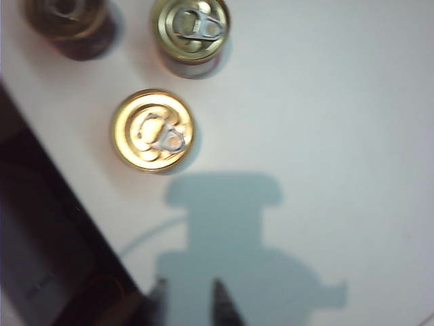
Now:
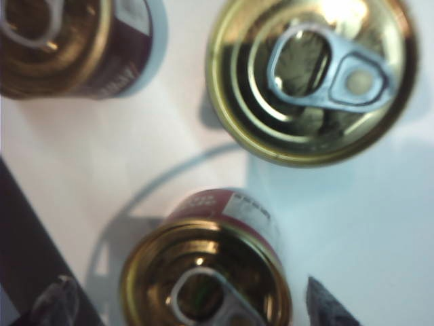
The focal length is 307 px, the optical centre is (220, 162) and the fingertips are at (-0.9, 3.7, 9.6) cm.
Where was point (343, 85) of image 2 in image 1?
[205, 30]
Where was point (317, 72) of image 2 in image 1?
[195, 26]
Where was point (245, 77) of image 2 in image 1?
[169, 29]
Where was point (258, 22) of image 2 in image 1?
[171, 7]
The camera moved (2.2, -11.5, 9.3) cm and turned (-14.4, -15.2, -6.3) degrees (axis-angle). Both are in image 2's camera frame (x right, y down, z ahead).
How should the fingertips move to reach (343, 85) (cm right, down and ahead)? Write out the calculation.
Match in image 1: (205, 30)
Lens distortion: small
With the camera's turn undone = (205, 30) rotated by (14.4, 15.2, 6.3) degrees = (315, -78)
Shift in y = -78 − 85 = -163 px
Pixels from centre = -78 − 162 = -240 px
Depth = (focal length × move down − pixels from centre × move ahead) ÷ shift = (307 × (-11.5) − (-240) × 9.3) ÷ (-163) = (-3530.5 − (-2232)) ÷ (-163) = -1298.5 ÷ (-163) = 8.0 cm
Right of the camera = (x − centre x) × depth ÷ focal length = (343 − 220) × 8.0 ÷ 307 = 3.2 cm
Down from the camera = (y − centre y) × depth ÷ focal length = (85 − 162) × 8.0 ÷ 307 = -2.0 cm
From the fingertips = (right, down, depth) − fingertips = (3.2, -2.0, 8.0) − (-0.9, 3.7, 9.6) = (4.1, -5.7, -1.6) cm
Would the fingertips close on that exact spot? no
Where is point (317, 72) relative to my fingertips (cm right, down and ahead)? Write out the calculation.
Match in image 1: (195, 26)
Lens distortion: small
With the camera's turn undone = (195, 26) rotated by (14.4, 15.2, 6.3) degrees = (303, -83)
Shift in y = -83 − 72 = -155 px
Pixels from centre = -83 − 162 = -245 px
Depth = (focal length × move down − pixels from centre × move ahead) ÷ shift = (307 × (-11.5) − (-245) × 9.3) ÷ (-155) = (-3530.5 − (-2278.5)) ÷ (-155) = -1252 ÷ (-155) = 8.1 cm
Right of the camera = (x − centre x) × depth ÷ focal length = (317 − 220) × 8.1 ÷ 307 = 2.6 cm
Down from the camera = (y − centre y) × depth ÷ focal length = (72 − 162) × 8.1 ÷ 307 = -2.4 cm
From the fingertips = (right, down, depth) − fingertips = (2.6, -2.4, 8.1) − (-0.9, 3.7, 9.6) = (3.5, -6.1, -1.5) cm
Would the fingertips close on that exact spot? no
